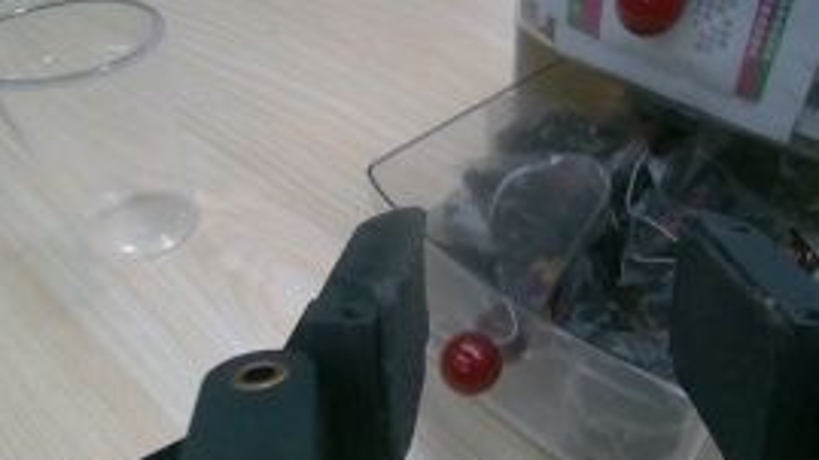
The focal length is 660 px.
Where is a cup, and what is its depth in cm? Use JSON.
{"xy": [120, 187], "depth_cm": 26.0}
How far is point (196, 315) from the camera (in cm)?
26.6
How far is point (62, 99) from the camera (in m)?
0.224
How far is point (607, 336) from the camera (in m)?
0.206
